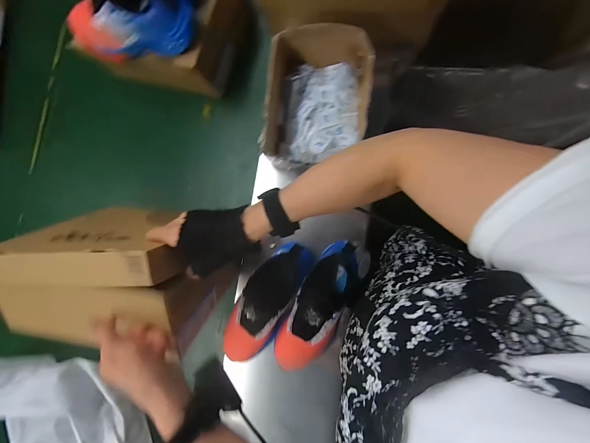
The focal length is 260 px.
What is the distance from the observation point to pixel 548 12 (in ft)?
4.21

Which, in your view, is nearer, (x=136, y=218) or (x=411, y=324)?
(x=411, y=324)

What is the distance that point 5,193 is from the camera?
2.416 feet

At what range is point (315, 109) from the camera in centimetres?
51.0

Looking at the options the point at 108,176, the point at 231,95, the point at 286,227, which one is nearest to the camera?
the point at 286,227

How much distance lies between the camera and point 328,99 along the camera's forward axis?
50.9cm

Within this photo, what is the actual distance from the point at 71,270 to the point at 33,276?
1.72 inches

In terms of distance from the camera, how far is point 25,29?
74.3cm

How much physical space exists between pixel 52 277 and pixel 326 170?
1.329 ft

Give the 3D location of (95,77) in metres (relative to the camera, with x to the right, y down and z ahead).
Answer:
(-0.567, -0.408, 0.749)

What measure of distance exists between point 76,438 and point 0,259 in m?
0.35

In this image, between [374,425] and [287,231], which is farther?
[287,231]

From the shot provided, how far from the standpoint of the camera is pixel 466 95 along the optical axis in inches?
26.08

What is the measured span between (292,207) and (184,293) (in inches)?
7.23

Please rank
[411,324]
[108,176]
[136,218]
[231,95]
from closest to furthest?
1. [411,324]
2. [136,218]
3. [231,95]
4. [108,176]

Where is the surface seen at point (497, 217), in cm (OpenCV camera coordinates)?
(12.0, -0.3, 15.6)

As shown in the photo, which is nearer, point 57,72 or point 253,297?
point 253,297

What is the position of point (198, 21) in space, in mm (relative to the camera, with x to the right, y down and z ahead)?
(-176, -365, 480)

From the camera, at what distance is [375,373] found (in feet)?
0.72

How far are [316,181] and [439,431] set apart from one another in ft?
0.72

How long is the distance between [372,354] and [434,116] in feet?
2.38

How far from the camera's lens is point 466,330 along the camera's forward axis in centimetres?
16.5

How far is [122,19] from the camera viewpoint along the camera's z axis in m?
0.43
